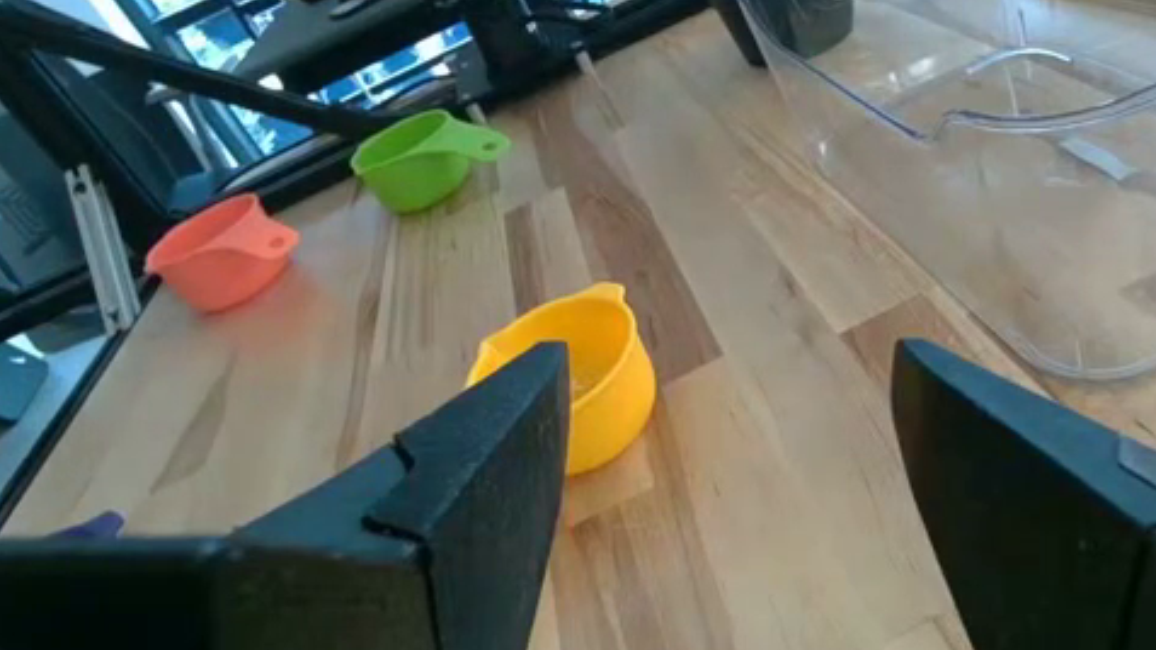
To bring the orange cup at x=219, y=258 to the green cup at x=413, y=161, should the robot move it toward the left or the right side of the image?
right
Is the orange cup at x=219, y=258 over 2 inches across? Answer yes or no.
yes
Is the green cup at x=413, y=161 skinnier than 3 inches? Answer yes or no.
no
